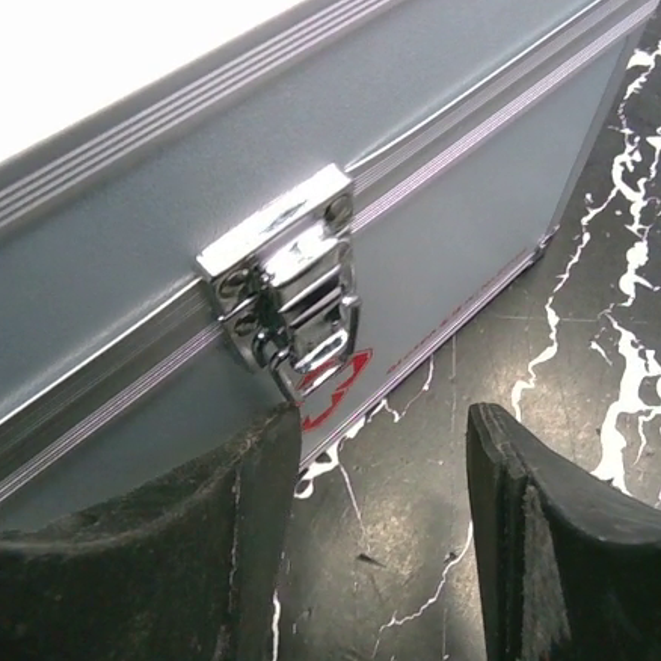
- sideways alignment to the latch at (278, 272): Left 1.4 centimetres
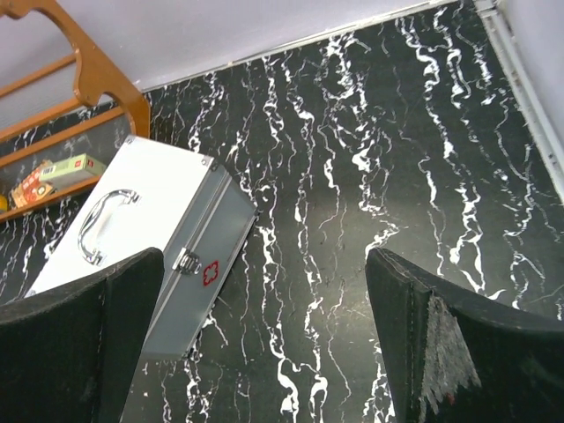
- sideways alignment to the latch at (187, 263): Left 10.5 centimetres
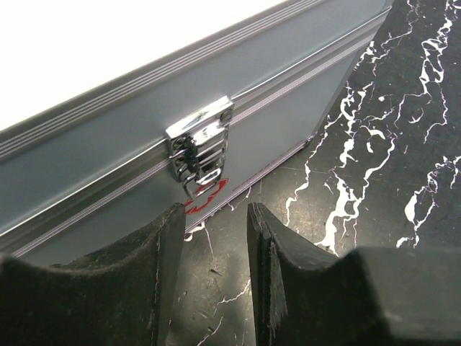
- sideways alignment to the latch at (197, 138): Left 0.5 centimetres
